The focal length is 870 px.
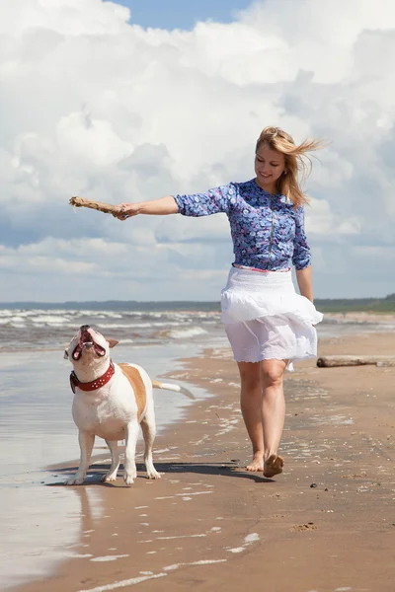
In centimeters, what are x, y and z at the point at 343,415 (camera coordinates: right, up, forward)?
(150, -123, 892)

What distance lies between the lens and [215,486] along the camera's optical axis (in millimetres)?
5305

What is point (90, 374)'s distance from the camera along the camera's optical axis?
5434mm

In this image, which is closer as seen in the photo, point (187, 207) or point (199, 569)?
point (199, 569)

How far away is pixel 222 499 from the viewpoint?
491 centimetres

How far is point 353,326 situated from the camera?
4722cm

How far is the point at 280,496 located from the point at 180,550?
1.31m

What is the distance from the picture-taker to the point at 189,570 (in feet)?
11.3

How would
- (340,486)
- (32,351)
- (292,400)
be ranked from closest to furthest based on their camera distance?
(340,486)
(292,400)
(32,351)

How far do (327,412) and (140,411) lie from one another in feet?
12.7

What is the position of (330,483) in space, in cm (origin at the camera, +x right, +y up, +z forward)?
(81, -115, 530)

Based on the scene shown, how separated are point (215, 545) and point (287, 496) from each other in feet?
3.91

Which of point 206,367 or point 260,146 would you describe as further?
point 206,367

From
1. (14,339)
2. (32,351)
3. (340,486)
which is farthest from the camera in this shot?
(14,339)

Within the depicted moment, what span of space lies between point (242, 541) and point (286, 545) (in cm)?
21

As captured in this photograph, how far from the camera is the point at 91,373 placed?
543cm

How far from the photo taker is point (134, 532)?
13.6 feet

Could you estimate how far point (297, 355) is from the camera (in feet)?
18.9

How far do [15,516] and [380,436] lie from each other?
12.1 ft

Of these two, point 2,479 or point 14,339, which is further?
point 14,339

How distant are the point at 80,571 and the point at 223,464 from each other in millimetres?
2950

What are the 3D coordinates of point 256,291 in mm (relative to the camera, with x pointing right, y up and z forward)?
(386, 29, 5703)

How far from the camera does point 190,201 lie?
18.5ft
